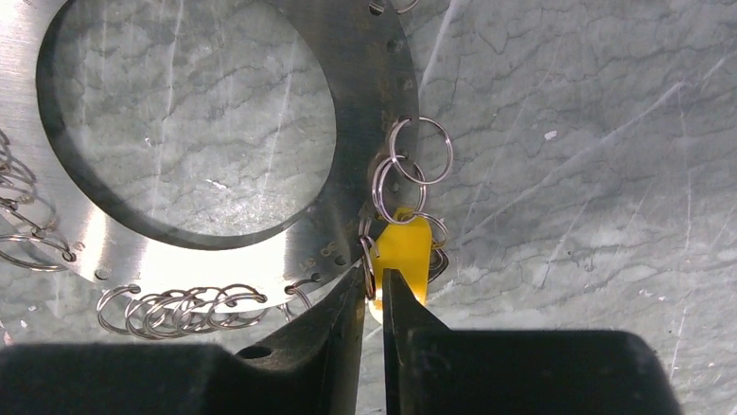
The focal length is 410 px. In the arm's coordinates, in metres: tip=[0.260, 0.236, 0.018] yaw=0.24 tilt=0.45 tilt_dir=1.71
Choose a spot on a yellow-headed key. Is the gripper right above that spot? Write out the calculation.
Yellow-headed key: at (404, 248)
Spot straight below the gripper: (374, 263)
Error right in the picture ≈ 0.011 m
Error up in the picture ≈ 0.010 m
Picture right, in the arm's axes = (cos(yaw), sin(yaw)) = (cos(0.24), sin(0.24)) = (0.971, 0.238)
Picture up, in the arm's axes = (-sin(yaw), cos(yaw)) = (-0.238, 0.971)
Move = error right × picture right + error up × picture up = 0.011 × (0.971, 0.238) + 0.010 × (-0.238, 0.971) = (0.008, 0.012) m
New position = tip + move = (0.260, 0.236) + (0.008, 0.012) = (0.268, 0.248) m
Length of the move = √(0.008² + 0.012²) = 0.014 m
Lined up (within 0.02 m)? 0.014 < 0.02, so yes
